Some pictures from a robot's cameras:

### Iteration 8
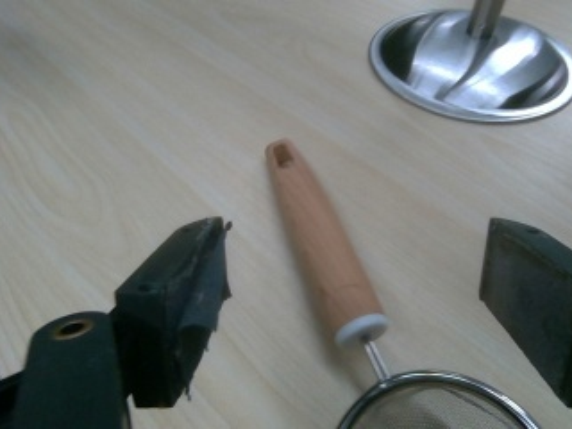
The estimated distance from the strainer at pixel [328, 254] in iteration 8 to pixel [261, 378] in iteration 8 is 5.5cm.

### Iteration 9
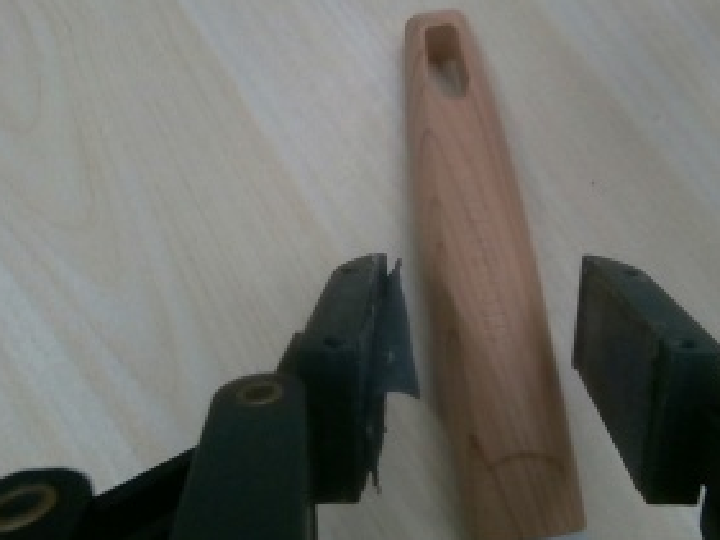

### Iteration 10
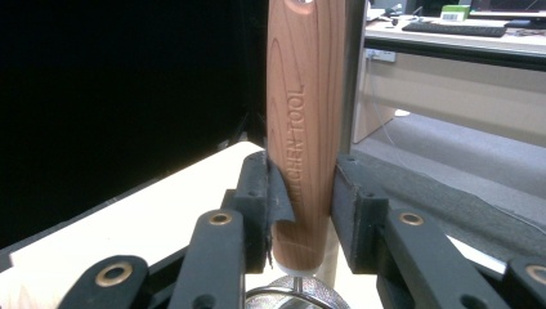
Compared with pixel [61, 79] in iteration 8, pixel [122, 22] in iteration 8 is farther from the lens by 4.6cm.
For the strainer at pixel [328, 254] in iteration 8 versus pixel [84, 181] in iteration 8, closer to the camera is the strainer at pixel [328, 254] in iteration 8.
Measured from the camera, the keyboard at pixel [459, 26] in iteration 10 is 139.5cm away.
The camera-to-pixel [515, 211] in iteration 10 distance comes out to 139.3cm.
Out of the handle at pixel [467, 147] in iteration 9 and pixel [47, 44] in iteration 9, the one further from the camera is pixel [47, 44] in iteration 9.
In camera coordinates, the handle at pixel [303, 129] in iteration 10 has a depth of 8.4cm.
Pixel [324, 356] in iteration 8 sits 15.6cm from the camera.
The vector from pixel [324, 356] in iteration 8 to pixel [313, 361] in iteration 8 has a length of 0.5cm.
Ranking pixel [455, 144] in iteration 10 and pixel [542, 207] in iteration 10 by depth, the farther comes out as pixel [455, 144] in iteration 10.
